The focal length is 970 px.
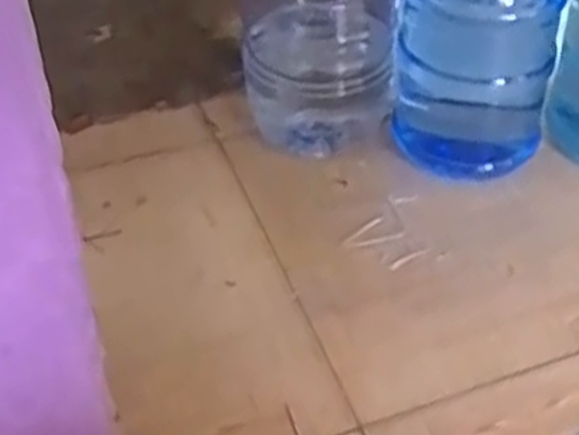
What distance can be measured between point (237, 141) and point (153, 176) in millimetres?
155

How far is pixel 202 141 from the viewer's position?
60.82 inches

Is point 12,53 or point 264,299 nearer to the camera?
point 12,53

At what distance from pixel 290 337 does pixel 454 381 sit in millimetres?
216

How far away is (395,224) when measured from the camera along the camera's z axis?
1.43m

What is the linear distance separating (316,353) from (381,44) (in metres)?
0.49

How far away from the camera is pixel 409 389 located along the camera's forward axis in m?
1.23

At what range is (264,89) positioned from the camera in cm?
153.0

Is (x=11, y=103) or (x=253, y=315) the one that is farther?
(x=253, y=315)

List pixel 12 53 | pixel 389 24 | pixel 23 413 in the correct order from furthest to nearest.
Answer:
1. pixel 389 24
2. pixel 23 413
3. pixel 12 53

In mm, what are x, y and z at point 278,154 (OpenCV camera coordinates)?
(-17, -99, 1543)

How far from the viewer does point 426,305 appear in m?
1.33

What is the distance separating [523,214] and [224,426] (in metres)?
0.55

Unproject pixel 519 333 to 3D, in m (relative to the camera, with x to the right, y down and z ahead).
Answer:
(0.304, 0.153, 1.282)

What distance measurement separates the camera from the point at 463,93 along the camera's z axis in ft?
4.69

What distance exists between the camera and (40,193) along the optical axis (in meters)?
0.55

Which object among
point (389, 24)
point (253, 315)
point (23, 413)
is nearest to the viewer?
point (23, 413)

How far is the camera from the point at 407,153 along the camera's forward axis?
1.51 m

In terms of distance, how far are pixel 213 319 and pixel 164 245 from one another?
0.515 ft

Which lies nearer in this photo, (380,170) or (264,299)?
(264,299)

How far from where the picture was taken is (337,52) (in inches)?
56.64

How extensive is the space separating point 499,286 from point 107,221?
0.56 metres

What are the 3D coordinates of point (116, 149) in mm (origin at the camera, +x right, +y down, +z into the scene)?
(-265, -105, 1510)
